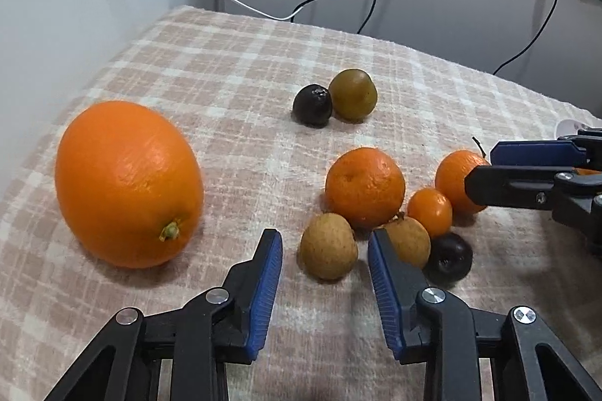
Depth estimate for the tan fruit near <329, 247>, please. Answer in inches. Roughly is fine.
5 inches
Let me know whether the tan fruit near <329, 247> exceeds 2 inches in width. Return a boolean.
false
